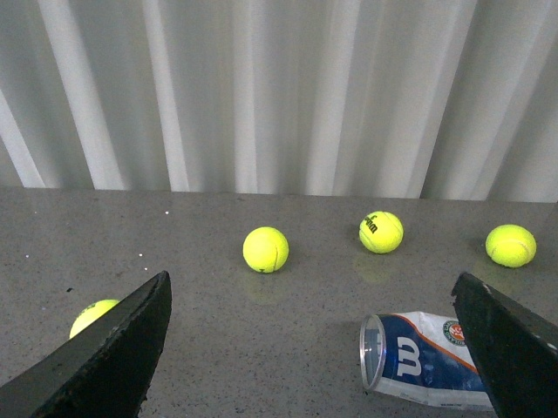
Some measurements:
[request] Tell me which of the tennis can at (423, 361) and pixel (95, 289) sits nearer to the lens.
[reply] The tennis can at (423, 361) is the nearer one.
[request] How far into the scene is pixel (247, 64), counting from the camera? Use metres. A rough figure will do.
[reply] 0.59m.
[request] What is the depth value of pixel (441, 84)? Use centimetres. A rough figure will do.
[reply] That's 61cm.
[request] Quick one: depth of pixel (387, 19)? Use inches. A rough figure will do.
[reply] That's 23in.
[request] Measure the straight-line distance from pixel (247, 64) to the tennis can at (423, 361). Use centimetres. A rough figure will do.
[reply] Around 51cm.
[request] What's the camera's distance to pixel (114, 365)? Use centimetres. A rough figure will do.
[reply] Estimated at 7cm.
